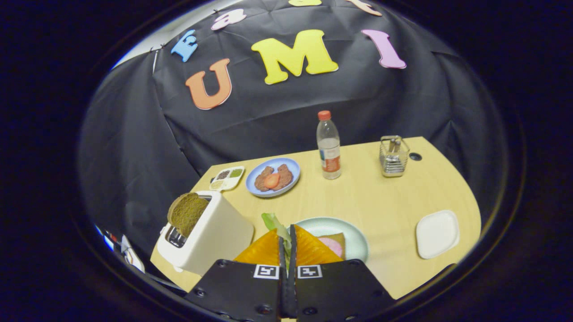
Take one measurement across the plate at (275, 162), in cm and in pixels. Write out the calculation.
Physical size ≈ 21.0 cm
Edge pixels: (247, 189), (299, 166)
Apparent size = √((299 − 247)² + (189 − 166)²) = 57 px
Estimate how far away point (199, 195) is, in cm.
27.2
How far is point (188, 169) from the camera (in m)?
0.873
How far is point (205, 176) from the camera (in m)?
0.700
